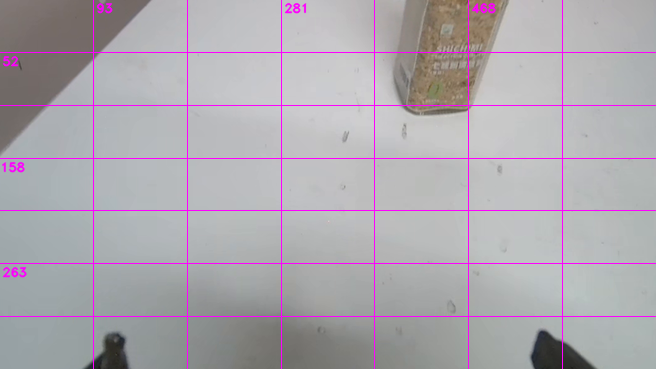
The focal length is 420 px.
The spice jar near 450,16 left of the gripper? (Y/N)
N.

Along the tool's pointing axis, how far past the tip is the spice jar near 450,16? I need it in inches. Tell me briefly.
That'd be 6.8 inches.

